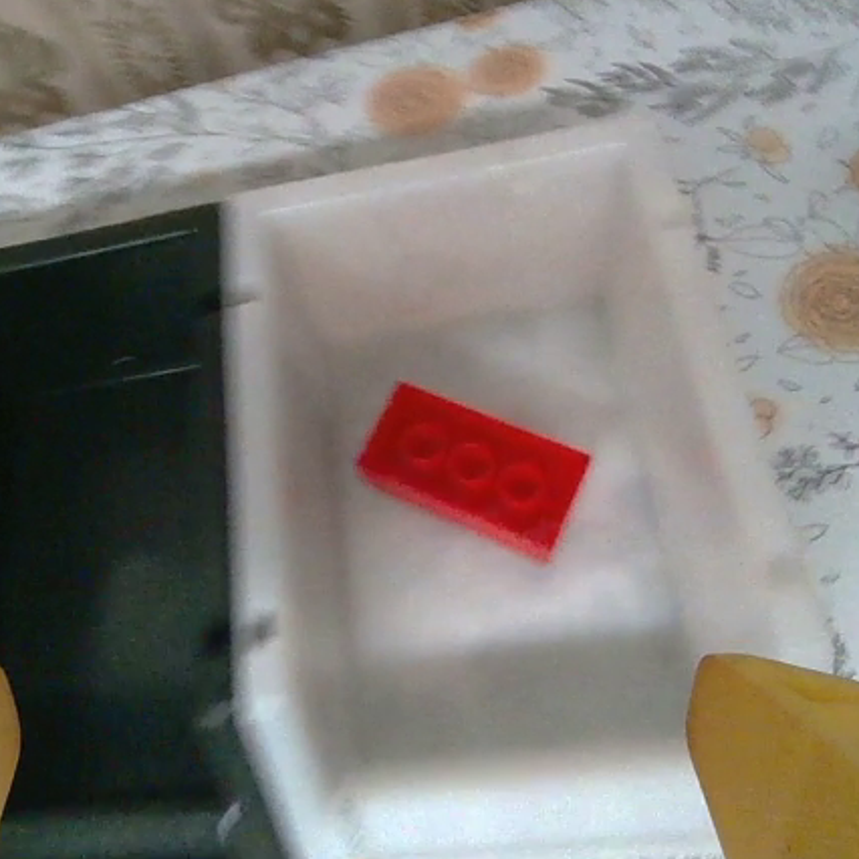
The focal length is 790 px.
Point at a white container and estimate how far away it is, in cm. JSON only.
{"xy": [454, 704], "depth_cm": 23.3}
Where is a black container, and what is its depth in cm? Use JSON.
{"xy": [29, 523], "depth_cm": 28.5}
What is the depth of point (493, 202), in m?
0.225
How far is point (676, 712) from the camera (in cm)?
22.0
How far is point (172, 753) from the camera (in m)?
0.242
